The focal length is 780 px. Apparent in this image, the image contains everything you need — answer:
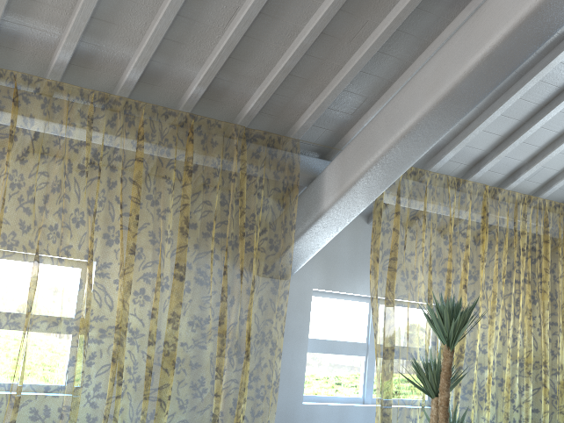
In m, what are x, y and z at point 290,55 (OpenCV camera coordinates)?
(0.05, -0.97, 4.84)

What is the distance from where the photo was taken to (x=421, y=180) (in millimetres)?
12231

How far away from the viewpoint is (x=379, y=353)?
1283cm

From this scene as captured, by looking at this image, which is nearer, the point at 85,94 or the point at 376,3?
the point at 376,3

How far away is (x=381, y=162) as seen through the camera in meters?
5.07

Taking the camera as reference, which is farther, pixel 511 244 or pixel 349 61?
pixel 511 244

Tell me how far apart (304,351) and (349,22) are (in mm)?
2811

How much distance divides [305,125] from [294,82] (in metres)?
0.41

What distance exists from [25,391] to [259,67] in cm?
629

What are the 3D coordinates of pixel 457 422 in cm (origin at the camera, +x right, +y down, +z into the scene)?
(107, 129, 473)

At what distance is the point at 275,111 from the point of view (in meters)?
5.39

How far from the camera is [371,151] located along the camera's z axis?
508 centimetres

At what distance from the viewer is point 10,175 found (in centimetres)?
1015

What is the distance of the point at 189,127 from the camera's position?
10.7 meters

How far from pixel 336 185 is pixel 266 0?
1475 mm

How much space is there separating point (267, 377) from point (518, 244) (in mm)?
5393

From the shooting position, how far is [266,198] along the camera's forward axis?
11.1 meters

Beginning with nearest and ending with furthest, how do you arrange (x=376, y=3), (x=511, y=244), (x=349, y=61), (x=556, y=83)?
(x=376, y=3)
(x=349, y=61)
(x=556, y=83)
(x=511, y=244)

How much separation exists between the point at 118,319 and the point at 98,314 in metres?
3.62

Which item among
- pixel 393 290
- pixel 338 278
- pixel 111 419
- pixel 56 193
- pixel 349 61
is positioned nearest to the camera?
pixel 349 61

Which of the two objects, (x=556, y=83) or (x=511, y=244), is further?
(x=511, y=244)

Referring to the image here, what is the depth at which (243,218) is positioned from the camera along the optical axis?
1535cm

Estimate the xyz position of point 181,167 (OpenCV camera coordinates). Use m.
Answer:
(-1.39, -0.62, 10.88)
